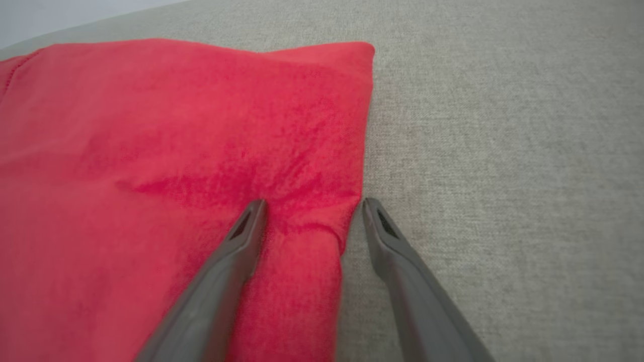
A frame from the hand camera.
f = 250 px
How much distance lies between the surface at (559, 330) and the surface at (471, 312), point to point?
0.027 meters.
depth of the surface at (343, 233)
0.099 meters.
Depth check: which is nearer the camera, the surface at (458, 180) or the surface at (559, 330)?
The surface at (559, 330).
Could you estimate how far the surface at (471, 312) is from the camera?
0.081 meters.
